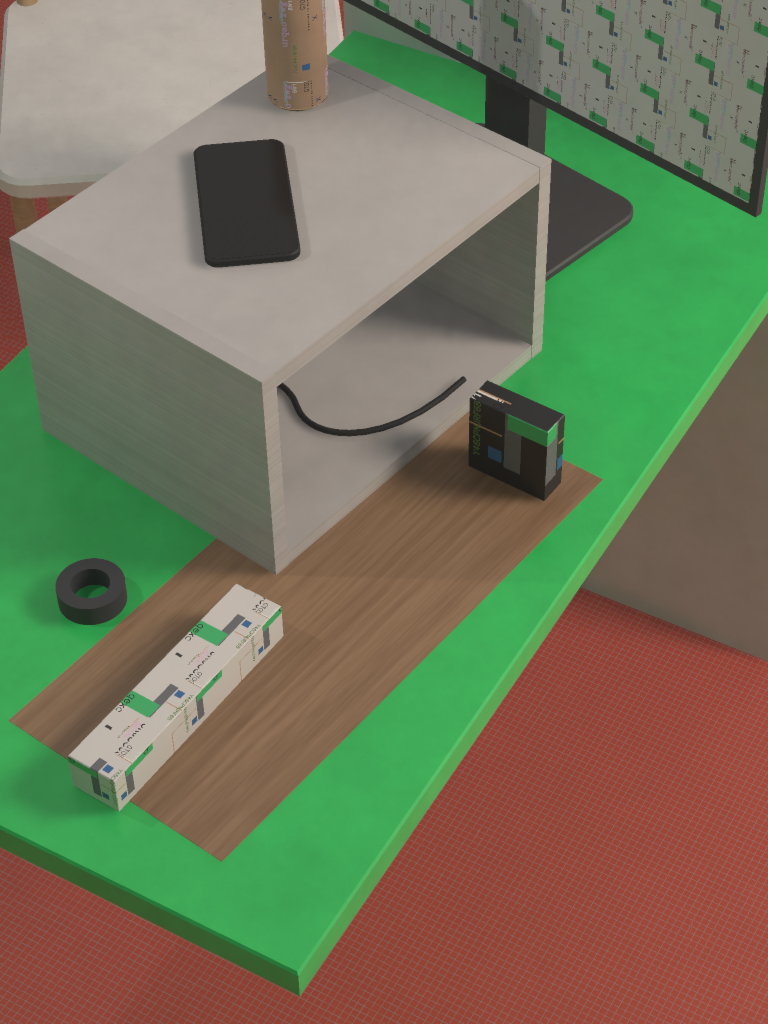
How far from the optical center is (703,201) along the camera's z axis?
209.0 centimetres

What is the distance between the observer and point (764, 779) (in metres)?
2.494

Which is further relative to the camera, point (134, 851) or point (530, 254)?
point (530, 254)

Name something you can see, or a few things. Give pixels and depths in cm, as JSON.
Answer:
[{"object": "box", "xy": [516, 440], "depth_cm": 177.5}]

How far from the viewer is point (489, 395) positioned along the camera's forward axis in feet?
5.836

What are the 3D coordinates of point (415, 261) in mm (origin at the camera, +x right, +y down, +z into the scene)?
(25, -198, 1697)

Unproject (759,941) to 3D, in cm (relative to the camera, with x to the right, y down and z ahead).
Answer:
(40.9, 46.8, 234.0)

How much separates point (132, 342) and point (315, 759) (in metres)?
0.359

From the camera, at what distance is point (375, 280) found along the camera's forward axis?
1.681 m

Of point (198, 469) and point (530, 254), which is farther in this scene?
point (530, 254)

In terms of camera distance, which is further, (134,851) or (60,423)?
(60,423)

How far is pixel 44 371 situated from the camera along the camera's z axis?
5.945ft

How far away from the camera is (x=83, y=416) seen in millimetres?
1811

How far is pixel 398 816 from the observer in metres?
1.577

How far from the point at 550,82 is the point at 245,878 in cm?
79.9

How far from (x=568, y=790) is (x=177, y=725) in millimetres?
968

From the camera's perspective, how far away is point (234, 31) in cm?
278.2

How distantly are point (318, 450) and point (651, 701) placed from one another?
885mm
